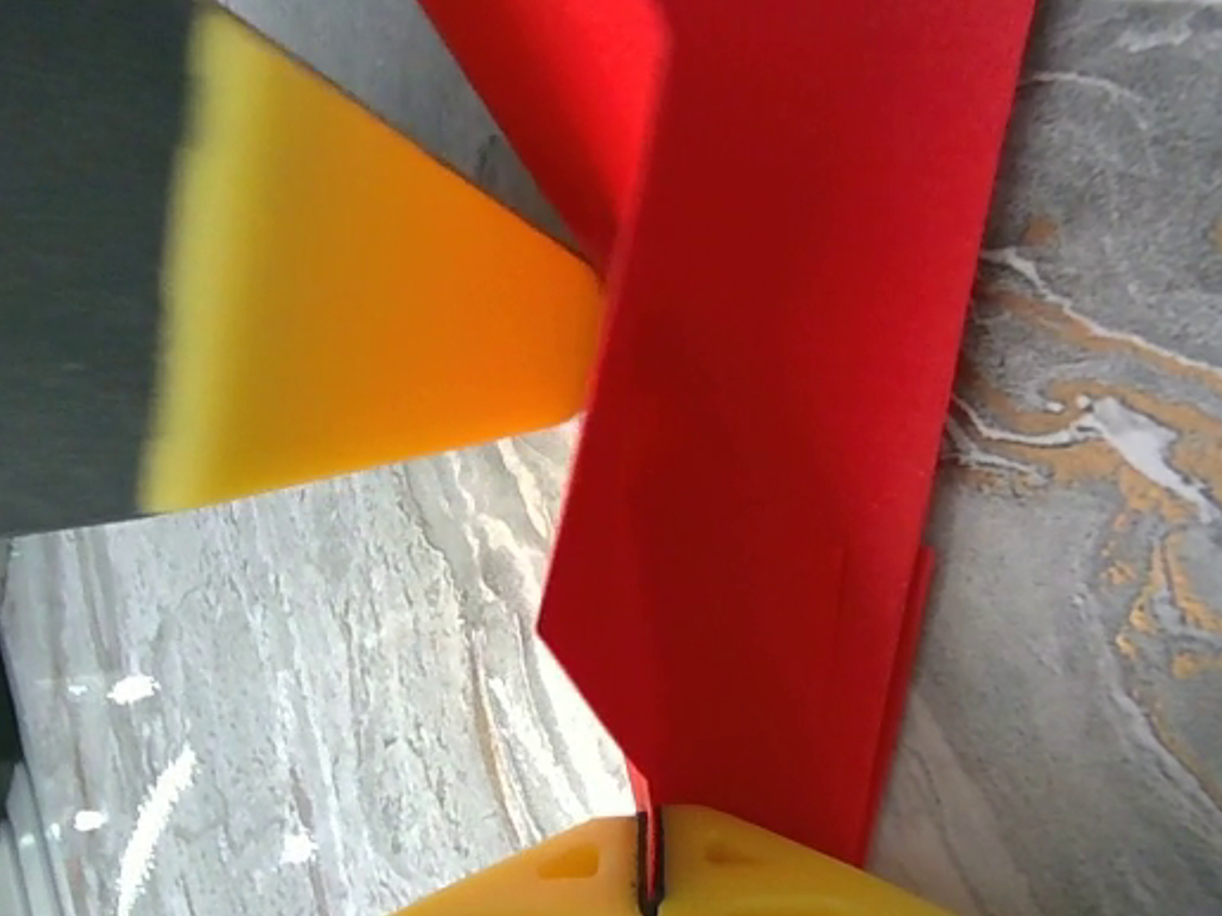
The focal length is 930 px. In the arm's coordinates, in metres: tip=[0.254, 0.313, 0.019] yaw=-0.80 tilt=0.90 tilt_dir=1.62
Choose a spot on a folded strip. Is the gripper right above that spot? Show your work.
Folded strip: pixel (826, 366)
Going straight down, the gripper lands at: (693, 846)
Offset right in the picture ≈ 0.025 m
Offset up in the picture ≈ 0.046 m
Picture right, in the arm's axes = (cos(yaw), sin(yaw)) = (cos(-0.80), sin(-0.80)) = (0.697, -0.717)
Picture up, in the arm's axes = (-sin(yaw), cos(yaw)) = (0.717, 0.697)
Move = offset right × picture right + offset up × picture up = 0.025 × (0.697, -0.717) + 0.046 × (0.717, 0.697) = (0.050, 0.014) m
New position = tip + move = (0.254, 0.313) + (0.050, 0.014) = (0.304, 0.327) m
Length of the move = √(0.050² + 0.014²) = 0.052 m
Lined up (within 0.02 m)? 0.052 ≥ 0.02, so no
